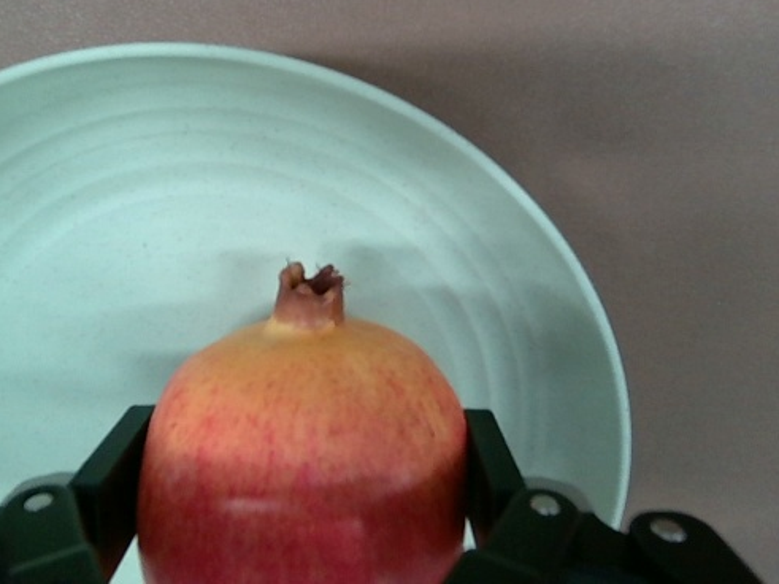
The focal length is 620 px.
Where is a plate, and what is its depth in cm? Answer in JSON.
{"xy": [57, 227], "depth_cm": 16.6}
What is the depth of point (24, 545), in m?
0.10
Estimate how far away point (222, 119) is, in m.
0.15
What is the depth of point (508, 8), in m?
0.16
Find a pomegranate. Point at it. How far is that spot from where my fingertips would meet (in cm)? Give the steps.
Where the fingertips would meet: at (315, 429), depth ~ 16.4 cm
Pomegranate: at (305, 449), depth ~ 11.1 cm
Ahead = object depth - fingertip depth = 11.1 - 16.4 = -5.3 cm
Right of the fingertips ~ 0.2 cm
Down from the fingertips ~ -1.5 cm
Straight-line distance = sqrt(ahead**2 + right**2 + down**2) = sqrt((-5.3)**2 + 0.2**2 + (-1.5)**2) = 5.5 cm
